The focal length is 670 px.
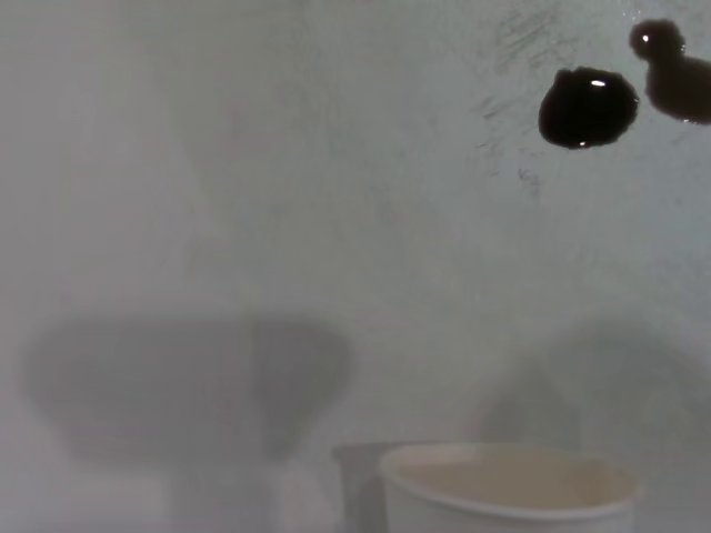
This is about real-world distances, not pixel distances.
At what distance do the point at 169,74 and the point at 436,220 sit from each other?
11.9cm

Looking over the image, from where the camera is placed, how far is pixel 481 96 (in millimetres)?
258

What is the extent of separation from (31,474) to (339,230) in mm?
148

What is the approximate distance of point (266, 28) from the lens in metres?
0.265

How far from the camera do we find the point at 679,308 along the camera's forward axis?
248mm

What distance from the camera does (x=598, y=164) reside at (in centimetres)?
24.9

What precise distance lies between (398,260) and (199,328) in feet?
0.264

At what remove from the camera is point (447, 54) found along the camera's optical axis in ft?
0.851

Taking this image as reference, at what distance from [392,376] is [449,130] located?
9.6 cm

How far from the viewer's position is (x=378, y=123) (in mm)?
260

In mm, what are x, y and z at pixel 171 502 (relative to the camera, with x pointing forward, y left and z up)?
(253, 65, -86)

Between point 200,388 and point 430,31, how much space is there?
0.162 metres

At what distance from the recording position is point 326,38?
10.34 inches

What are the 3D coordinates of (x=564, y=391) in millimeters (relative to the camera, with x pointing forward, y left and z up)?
(249, -79, -45)

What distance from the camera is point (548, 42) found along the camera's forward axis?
0.251 metres

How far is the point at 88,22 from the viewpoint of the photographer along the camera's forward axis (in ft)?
0.888

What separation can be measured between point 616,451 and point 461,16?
172 mm

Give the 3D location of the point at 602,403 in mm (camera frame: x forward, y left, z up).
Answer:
(248, -93, -49)
